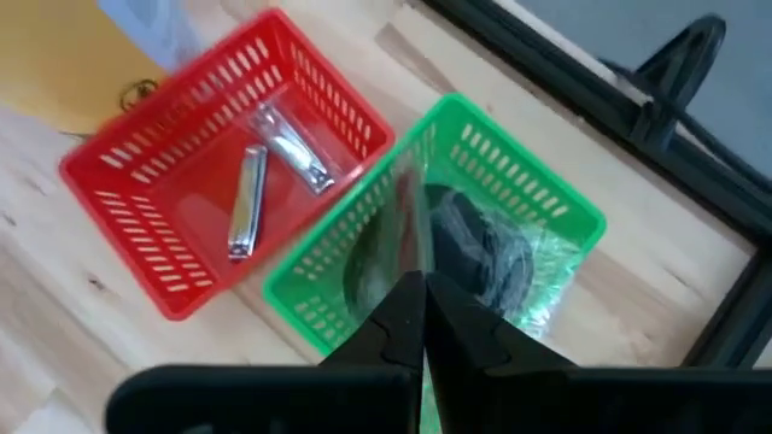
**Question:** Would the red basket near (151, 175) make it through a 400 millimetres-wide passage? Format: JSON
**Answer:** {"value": true}

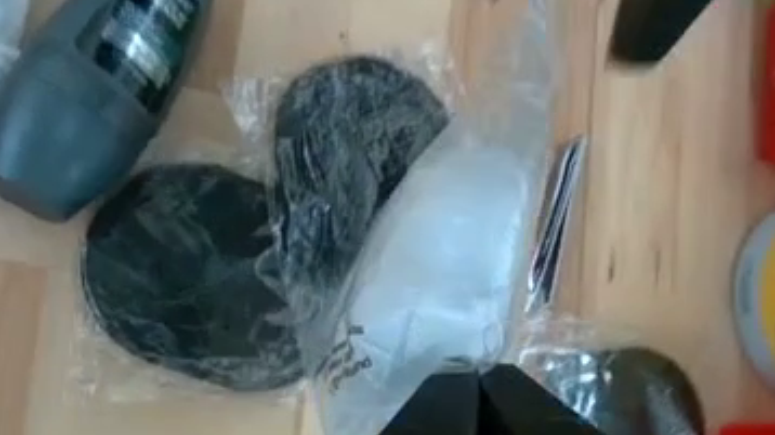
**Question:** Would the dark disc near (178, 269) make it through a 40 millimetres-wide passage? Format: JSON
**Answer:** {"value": false}

